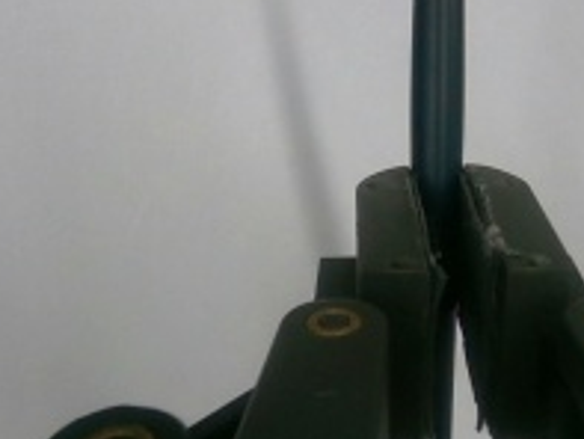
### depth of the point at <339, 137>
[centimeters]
Roughly 18.9 centimeters.

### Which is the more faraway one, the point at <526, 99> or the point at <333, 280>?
The point at <526, 99>.

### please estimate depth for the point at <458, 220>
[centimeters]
Roughly 10.0 centimeters.

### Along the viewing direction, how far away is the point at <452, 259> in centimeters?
Roughly 10.1 centimeters.

